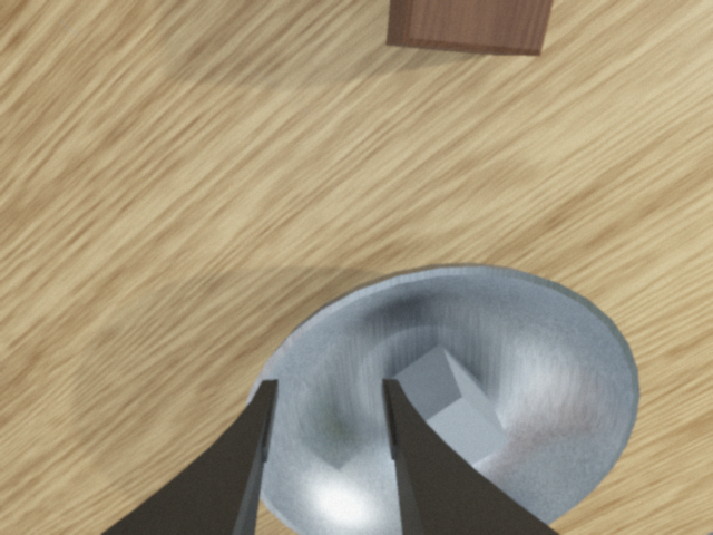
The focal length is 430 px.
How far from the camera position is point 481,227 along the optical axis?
19.1cm

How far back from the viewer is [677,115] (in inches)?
6.88

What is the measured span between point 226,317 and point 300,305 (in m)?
0.035

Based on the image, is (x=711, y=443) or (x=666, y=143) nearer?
(x=666, y=143)

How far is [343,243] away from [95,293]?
0.113 meters

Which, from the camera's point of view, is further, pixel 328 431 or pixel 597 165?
pixel 328 431

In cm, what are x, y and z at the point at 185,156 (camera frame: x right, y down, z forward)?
(-6.7, -4.3, 16.9)

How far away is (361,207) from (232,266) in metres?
0.063

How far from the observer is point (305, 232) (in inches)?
7.34

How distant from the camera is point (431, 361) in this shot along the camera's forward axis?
20.8cm

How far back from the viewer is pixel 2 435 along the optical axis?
0.225 m

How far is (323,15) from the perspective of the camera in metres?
0.151

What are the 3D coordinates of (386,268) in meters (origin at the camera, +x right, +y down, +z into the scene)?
(0.013, 0.000, 0.197)

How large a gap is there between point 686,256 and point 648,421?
0.108 m

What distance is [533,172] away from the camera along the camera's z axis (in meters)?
0.181

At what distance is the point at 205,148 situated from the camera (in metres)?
0.168

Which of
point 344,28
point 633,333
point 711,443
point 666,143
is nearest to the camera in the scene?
point 344,28
